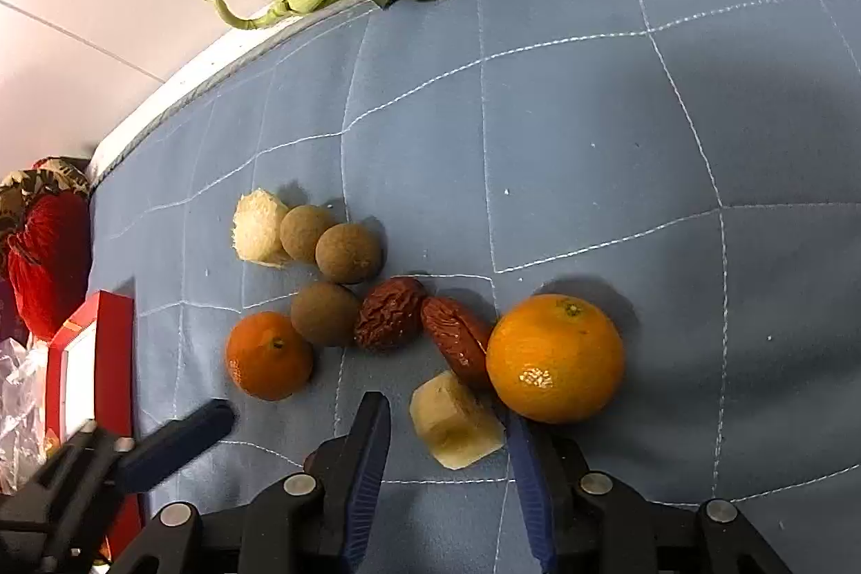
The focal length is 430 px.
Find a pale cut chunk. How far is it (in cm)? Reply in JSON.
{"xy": [457, 424], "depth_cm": 10.7}
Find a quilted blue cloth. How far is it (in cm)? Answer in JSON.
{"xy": [778, 184], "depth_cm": 8.2}
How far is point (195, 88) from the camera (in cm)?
24.6
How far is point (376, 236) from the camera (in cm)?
14.5
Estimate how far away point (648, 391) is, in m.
0.094
